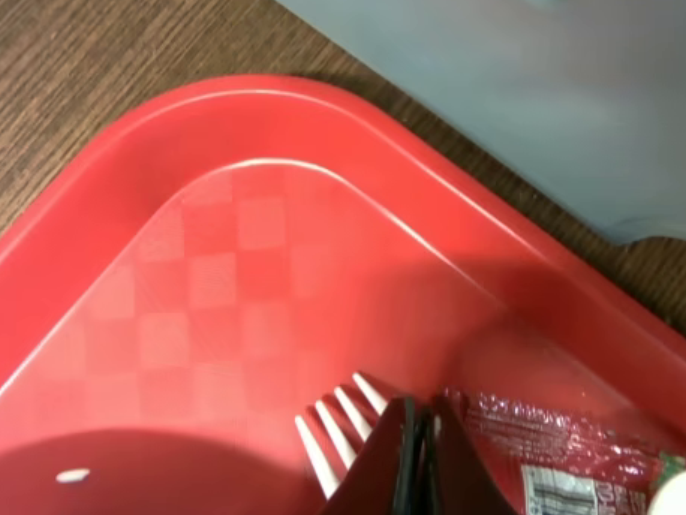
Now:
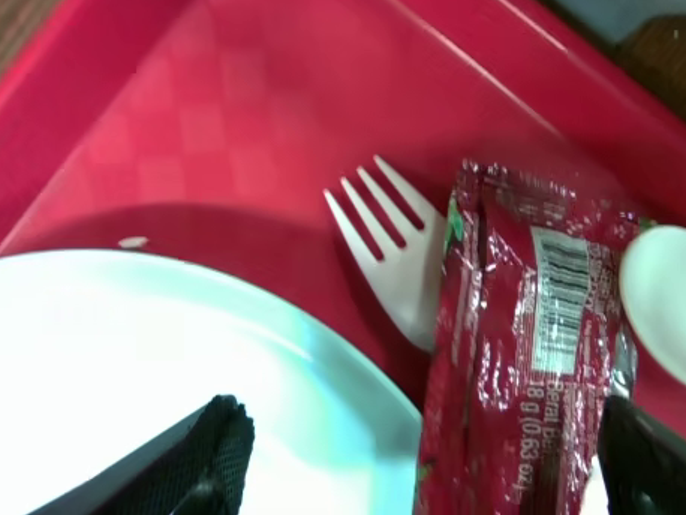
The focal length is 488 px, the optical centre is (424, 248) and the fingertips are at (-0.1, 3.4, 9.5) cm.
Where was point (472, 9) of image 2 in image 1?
[457, 215]
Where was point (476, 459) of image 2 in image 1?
out of view
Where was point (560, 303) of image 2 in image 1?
out of view
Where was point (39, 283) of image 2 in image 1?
out of view
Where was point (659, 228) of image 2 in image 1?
out of view
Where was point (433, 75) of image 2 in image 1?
[417, 282]
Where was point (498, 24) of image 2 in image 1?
[484, 236]
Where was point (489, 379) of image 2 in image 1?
out of view
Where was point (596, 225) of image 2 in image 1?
[607, 461]
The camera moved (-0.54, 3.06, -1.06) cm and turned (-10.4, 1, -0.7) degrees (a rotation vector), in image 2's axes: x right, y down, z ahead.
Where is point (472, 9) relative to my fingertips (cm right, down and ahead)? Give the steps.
Same point in image 1: (457, 215)
Lens distortion: small
With the camera's turn undone = (457, 215) rotated by (10.4, -1, 0.7) degrees = (450, 124)
Disparity in y = 124 − 9 = 115 px
Pixels from centre = 124 − 248 = -124 px
Depth = (focal length × move down − pixels from centre × move ahead) ÷ disparity = (488 × 3.06 − (-124) × (-1.06)) ÷ 115 = (1493.28 − 131.44) ÷ 115 = 1361.84 ÷ 115 = 11.8 cm
Right of the camera = (x − centre x) × depth ÷ focal length = (472 − 424) × 11.8 ÷ 488 = 1.2 cm
Down from the camera = (y − centre y) × depth ÷ focal length = (9 − 248) × 11.8 ÷ 488 = -5.8 cm
From the fingertips = (right, down, depth) − fingertips = (1.2, -5.8, 11.8) − (-0.1, 3.4, 9.5) = (1.3, -9.2, 2.3) cm
If I closed now, would that point be between the fingertips? no
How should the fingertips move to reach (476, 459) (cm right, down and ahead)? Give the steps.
Same point in image 1: out of view, so can't triangulate
Depth by eye ≈ 9.8 cm
Right of the camera = (x − centre x) × depth ÷ focal length = (476 − 424) × 9.8 ÷ 488 = 1.0 cm
Down from the camera = (y − centre y) × depth ÷ focal length = (459 − 248) × 9.8 ÷ 488 = 4.2 cm
From the fingertips = (right, down, depth) − fingertips = (1.0, 4.2, 9.8) − (-0.1, 3.4, 9.5) = (1.1, 0.8, 0.3) cm
If I closed now, would that point be between the fingertips? yes
